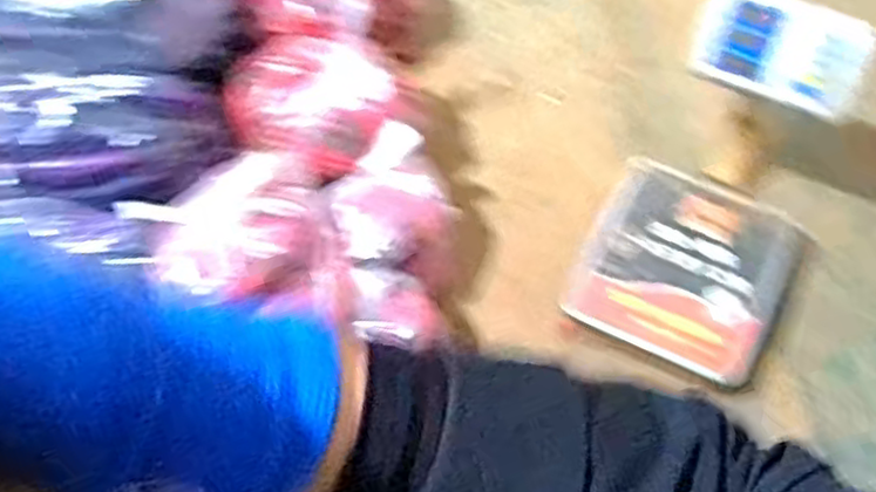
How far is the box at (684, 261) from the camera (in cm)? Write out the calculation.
Opposite edges: (590, 229), (782, 316)
Actual size ≈ 34.0 cm
Size in the image = √((782 − 590)² + (316 − 229)²) = 211 px
Focal length ≈ 830 px
Depth = focal length × actual size ÷ size in the image = 830 × 34.0 ÷ 211 = 133.7 cm
